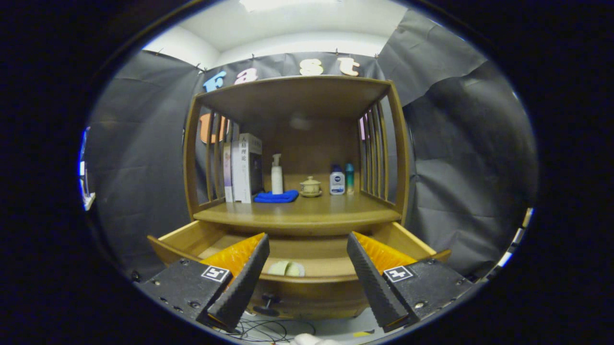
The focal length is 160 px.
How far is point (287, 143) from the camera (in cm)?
64.5
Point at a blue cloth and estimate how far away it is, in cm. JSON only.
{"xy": [269, 198], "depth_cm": 51.9}
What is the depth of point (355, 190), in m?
0.651
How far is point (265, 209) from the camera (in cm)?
42.8
